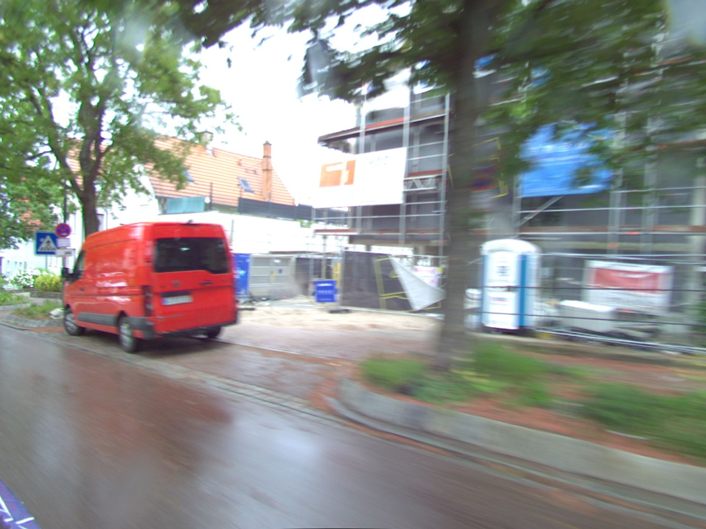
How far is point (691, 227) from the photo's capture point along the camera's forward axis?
10852 mm

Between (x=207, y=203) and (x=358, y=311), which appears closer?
(x=358, y=311)

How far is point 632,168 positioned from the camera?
734 cm

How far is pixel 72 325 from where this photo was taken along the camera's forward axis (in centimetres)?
1055

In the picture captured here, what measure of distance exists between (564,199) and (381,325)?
15.2m

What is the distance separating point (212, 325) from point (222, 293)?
2.11 feet

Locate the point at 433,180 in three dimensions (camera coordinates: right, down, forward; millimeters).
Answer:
(2919, -2998, 16227)

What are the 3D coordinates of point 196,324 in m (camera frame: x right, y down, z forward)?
(-2.95, 1.10, 8.19)

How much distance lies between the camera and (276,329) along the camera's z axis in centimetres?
1115

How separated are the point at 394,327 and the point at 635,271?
5.52 meters

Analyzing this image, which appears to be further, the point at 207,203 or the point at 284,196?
the point at 284,196

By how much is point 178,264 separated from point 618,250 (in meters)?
11.3

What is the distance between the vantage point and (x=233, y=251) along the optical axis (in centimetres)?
898

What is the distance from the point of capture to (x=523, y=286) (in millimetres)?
10571

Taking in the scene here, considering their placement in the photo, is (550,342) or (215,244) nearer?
(550,342)

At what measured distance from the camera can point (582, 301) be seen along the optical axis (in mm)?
10747

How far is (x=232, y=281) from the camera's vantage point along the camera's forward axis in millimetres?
8882

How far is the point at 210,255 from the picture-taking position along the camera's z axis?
884 cm

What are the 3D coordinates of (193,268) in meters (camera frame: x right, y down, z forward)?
(-3.50, 0.08, 9.54)

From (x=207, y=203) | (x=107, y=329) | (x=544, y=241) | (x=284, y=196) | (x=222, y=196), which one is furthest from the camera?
(x=284, y=196)

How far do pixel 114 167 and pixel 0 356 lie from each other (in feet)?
30.5

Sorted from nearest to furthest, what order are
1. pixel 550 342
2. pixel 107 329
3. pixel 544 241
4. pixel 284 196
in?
pixel 550 342 < pixel 107 329 < pixel 544 241 < pixel 284 196

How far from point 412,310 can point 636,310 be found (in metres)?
5.87
